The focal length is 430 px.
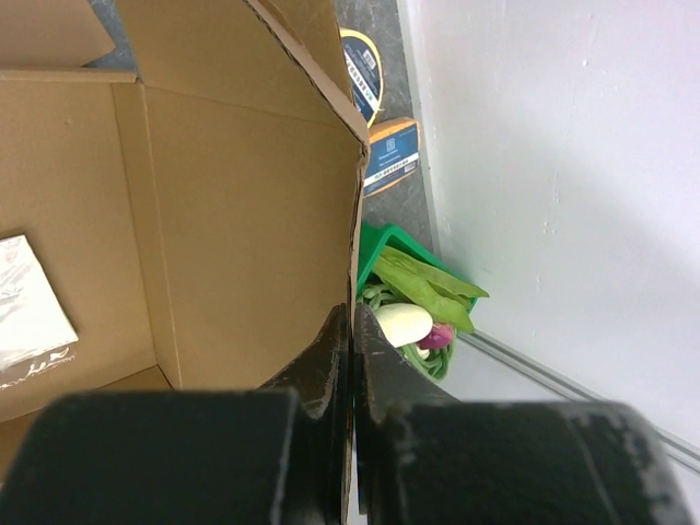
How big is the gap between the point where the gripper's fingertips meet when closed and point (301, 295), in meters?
0.050

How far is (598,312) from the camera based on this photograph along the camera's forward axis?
62.4 centimetres

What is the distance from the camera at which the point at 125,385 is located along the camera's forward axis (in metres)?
0.384

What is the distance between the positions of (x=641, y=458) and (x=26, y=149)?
35.5 centimetres

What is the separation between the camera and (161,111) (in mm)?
248

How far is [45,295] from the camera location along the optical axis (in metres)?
0.320

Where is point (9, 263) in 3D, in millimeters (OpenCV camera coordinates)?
(-242, 0, 296)

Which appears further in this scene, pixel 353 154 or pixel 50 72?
pixel 50 72

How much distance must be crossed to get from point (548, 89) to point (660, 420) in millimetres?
574

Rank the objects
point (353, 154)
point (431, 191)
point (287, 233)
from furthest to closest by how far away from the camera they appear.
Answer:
point (431, 191) > point (287, 233) > point (353, 154)

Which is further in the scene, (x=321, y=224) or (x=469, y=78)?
(x=469, y=78)

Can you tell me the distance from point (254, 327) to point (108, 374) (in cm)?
22.5

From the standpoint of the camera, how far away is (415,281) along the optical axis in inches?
23.27

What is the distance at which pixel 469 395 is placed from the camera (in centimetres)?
83.4

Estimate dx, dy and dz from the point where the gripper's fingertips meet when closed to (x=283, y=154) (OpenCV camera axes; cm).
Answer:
(-2.7, -6.4, 2.5)

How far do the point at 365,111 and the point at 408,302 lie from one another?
276 millimetres

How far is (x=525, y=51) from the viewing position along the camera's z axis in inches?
17.59

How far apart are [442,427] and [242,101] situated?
18.1 centimetres

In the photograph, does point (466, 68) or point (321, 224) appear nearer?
point (321, 224)

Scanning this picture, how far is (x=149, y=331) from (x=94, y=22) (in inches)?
9.74

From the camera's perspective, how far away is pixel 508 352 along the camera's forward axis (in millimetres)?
855

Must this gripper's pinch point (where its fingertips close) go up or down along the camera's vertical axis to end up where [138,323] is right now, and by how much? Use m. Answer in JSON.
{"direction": "down", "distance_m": 0.034}

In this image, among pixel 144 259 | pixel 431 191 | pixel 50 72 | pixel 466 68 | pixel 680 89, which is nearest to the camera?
pixel 50 72

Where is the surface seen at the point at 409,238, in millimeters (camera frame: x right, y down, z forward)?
(68, -32, 556)

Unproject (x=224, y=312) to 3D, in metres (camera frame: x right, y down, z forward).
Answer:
(-0.081, 0.030, 0.263)

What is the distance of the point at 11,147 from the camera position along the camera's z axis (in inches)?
10.76

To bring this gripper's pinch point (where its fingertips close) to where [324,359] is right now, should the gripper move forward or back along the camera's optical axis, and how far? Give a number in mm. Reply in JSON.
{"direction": "back", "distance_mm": 51}
